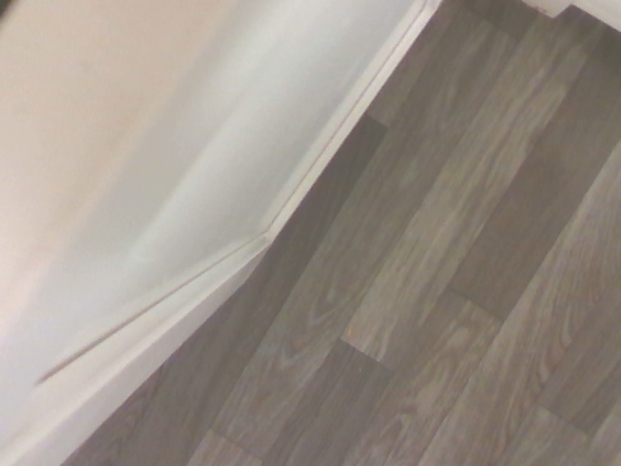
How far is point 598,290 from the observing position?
89.4cm

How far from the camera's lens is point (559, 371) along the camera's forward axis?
2.961 feet

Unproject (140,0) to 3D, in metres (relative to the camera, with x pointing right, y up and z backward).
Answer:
(-0.019, 0.026, -0.103)

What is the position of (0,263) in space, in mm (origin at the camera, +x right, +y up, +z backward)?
(-36, -4, -107)

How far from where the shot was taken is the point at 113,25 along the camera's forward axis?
10.4 centimetres

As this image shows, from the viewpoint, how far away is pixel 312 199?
35.48 inches

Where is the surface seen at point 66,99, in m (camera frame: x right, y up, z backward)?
(-0.028, 0.015, -0.105)

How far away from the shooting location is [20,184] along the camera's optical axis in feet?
0.348

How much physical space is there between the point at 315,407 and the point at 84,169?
0.834m

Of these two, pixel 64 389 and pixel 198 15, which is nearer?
pixel 198 15

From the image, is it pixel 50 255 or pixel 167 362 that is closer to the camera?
pixel 50 255

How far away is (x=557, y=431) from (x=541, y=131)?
0.291 metres

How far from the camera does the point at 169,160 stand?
0.126m

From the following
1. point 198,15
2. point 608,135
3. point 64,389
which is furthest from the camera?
point 608,135

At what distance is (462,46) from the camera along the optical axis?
88.3 centimetres

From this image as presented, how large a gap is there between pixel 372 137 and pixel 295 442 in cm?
31.2

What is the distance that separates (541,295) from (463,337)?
8.5 cm

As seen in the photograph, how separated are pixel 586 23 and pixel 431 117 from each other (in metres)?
0.168

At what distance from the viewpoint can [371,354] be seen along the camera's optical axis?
2.992 feet

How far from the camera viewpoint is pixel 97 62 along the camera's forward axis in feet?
0.342

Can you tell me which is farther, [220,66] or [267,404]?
[267,404]

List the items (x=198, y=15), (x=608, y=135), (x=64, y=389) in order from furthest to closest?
1. (x=608, y=135)
2. (x=64, y=389)
3. (x=198, y=15)

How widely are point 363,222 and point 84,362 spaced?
0.661 m
